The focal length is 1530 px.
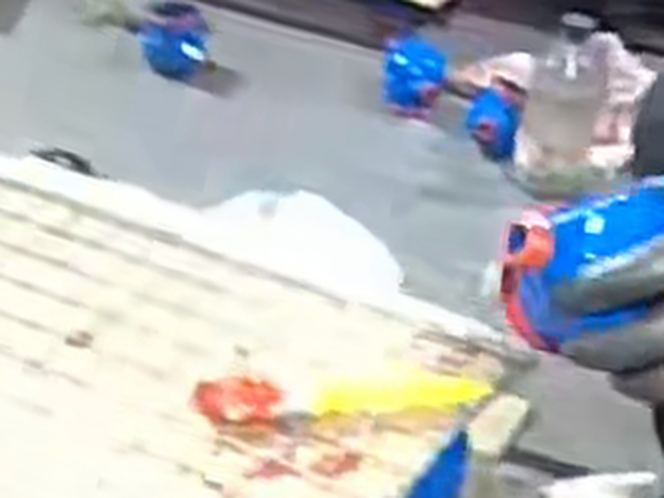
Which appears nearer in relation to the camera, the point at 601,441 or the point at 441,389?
the point at 441,389

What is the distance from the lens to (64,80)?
2.17 metres

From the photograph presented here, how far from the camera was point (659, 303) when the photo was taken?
2.299 ft

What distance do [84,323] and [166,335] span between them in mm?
55

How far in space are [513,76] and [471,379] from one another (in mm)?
1035

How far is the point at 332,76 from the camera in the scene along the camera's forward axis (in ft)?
6.93

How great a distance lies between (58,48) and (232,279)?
3.914 feet

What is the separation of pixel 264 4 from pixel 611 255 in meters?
1.58

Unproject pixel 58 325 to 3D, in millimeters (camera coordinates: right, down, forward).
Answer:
(-179, 50, 1013)

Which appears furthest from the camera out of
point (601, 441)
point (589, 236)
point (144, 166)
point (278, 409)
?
point (144, 166)

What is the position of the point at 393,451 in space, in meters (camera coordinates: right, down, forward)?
(0.037, 0.122, 0.922)

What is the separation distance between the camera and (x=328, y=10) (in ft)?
7.37

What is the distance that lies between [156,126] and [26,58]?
0.742ft

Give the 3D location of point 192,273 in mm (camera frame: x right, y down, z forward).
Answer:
(-98, 18, 1083)

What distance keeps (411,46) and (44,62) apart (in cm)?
51.8

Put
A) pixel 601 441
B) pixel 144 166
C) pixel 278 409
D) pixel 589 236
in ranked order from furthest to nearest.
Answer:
pixel 144 166 > pixel 601 441 > pixel 278 409 > pixel 589 236

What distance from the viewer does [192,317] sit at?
103.6 centimetres

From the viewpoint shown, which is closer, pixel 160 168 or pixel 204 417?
pixel 204 417

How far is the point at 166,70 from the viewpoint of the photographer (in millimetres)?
2145

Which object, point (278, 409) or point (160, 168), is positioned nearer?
point (278, 409)

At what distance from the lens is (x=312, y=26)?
7.152 ft

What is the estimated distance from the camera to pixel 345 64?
2.12 metres

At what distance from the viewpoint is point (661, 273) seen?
2.274 feet
